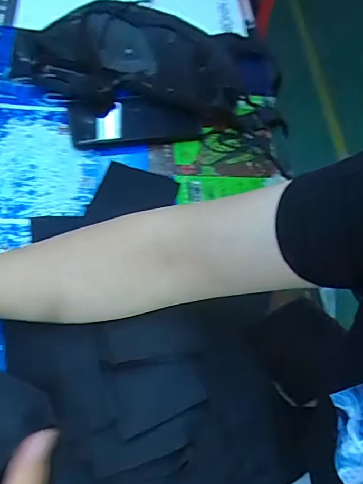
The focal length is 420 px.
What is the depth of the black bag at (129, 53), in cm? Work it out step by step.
Opposite edges: (13, 56), (278, 80)
True span ~ 33.9 cm
Span in the image = sqrt((278 - 13)**2 + (80 - 56)**2) = 266 px
Distance = focal length * true span / span in the image = 420 * 33.9 / 266 = 53.5 cm
